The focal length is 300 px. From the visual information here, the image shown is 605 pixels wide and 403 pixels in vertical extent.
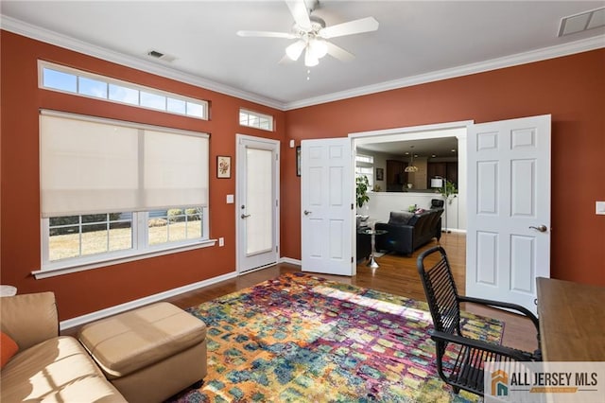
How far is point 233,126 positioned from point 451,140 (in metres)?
6.76

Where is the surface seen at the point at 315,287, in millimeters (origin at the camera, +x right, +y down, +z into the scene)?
(176, 1178, 4074)

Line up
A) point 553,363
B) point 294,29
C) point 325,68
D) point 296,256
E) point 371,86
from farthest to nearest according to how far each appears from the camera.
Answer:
1. point 296,256
2. point 371,86
3. point 325,68
4. point 294,29
5. point 553,363

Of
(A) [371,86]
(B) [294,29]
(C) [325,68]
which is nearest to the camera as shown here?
(B) [294,29]

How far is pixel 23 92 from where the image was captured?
2.64 m

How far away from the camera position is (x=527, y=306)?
312 cm

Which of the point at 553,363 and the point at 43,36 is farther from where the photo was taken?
the point at 43,36

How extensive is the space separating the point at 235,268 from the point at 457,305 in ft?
11.2

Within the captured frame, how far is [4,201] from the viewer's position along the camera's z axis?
8.41 ft

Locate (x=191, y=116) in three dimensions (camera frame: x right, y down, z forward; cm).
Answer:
(-149, -113, 396)

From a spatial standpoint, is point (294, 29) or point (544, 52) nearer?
point (294, 29)

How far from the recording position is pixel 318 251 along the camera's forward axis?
15.8 ft

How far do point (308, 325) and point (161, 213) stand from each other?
2281 mm

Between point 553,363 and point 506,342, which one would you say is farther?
point 506,342

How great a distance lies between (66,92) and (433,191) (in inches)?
454

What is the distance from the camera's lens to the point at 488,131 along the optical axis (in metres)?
3.36

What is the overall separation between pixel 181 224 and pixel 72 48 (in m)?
2.19

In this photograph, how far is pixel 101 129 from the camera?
123 inches

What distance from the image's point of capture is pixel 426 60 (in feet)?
11.1

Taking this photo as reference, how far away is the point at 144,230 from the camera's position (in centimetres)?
354

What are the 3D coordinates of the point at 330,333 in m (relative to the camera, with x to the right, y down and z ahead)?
(0.26, 1.24, 2.79)

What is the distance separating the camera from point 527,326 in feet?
9.54

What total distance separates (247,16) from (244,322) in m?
2.83
